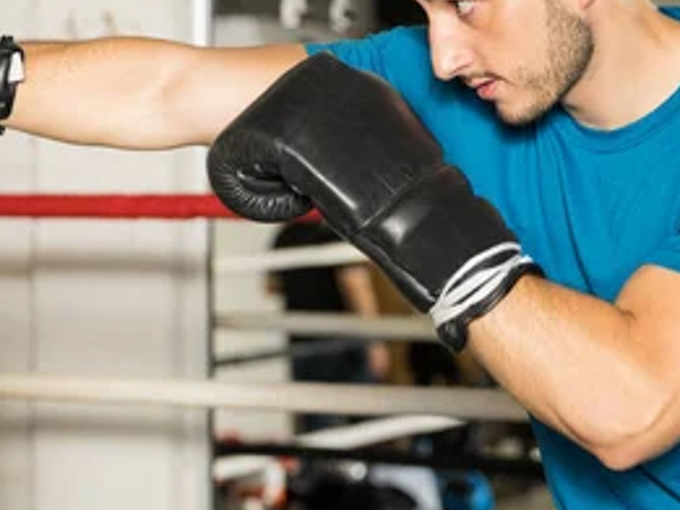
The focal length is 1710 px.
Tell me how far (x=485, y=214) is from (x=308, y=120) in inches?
6.6

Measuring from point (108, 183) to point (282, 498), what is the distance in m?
2.94

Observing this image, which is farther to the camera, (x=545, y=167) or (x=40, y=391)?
(x=40, y=391)

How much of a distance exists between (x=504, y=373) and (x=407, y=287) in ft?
0.34

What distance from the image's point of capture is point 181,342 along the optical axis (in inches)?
117

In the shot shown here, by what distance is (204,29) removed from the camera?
2961 millimetres

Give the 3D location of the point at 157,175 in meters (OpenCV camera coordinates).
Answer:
(-0.32, -0.14, 2.96)

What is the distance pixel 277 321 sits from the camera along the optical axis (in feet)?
11.4

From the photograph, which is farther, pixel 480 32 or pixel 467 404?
pixel 467 404

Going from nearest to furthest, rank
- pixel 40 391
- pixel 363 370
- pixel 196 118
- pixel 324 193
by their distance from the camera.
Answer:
pixel 324 193 → pixel 196 118 → pixel 40 391 → pixel 363 370

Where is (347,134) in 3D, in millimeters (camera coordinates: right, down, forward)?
(6, -101, 1434)

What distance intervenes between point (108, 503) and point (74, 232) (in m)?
0.48

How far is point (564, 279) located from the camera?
1.59m

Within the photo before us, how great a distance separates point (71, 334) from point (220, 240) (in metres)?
3.68

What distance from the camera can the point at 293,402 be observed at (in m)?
2.17

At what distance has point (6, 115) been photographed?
5.77 ft

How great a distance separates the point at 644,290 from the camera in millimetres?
1421

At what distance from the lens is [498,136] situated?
1657 millimetres

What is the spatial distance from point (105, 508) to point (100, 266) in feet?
1.41

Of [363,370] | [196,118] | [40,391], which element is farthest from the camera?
[363,370]

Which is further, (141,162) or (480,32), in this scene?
(141,162)

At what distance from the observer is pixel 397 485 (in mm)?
5958

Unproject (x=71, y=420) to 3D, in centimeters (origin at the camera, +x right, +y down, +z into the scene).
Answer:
(-48, 29, 301)
